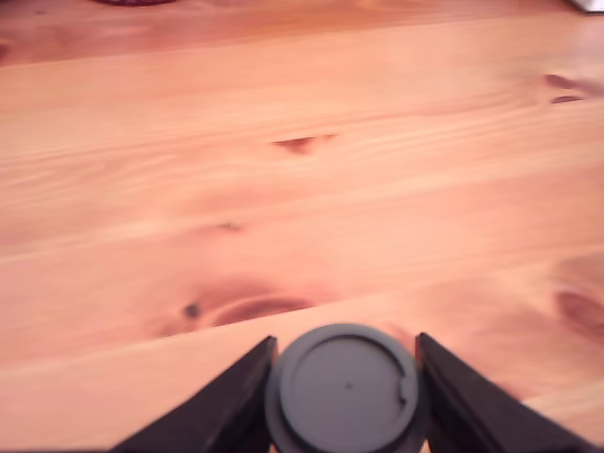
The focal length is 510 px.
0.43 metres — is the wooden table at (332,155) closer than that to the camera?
Yes.
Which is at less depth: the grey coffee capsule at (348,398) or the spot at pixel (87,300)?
The grey coffee capsule at (348,398).
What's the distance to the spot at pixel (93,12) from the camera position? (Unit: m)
0.350 metres.
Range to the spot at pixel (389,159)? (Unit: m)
0.243 metres.
